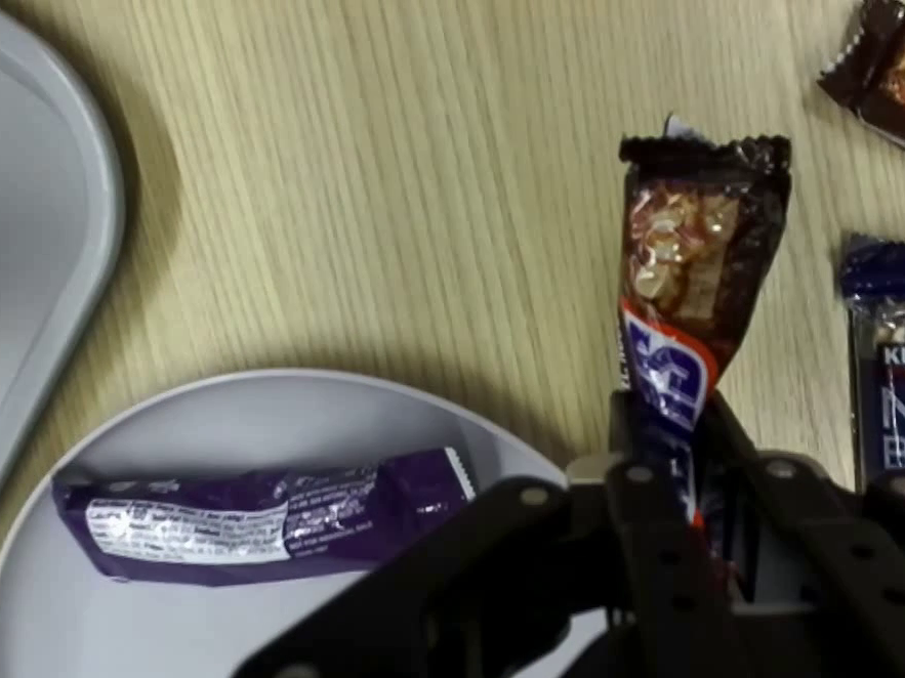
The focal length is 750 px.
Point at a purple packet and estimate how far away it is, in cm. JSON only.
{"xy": [263, 525], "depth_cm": 23.5}
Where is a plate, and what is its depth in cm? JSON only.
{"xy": [113, 657], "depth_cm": 28.4}
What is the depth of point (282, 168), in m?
0.24
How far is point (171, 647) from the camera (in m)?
0.28
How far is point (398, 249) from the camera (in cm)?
24.4
